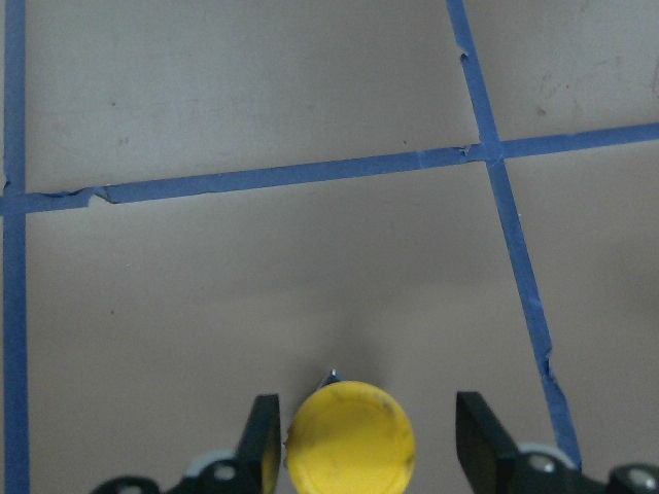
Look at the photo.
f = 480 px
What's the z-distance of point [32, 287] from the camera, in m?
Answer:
Looks like 0.222 metres.
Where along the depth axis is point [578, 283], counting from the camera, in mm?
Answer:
I'd estimate 239 millimetres.
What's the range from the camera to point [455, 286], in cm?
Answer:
Estimated at 23.5 centimetres.
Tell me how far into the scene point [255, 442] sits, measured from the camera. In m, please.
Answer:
It's roughly 0.125 metres from the lens.
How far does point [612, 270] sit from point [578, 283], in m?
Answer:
It's about 0.020 metres.
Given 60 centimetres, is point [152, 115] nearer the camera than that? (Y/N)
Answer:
Y.
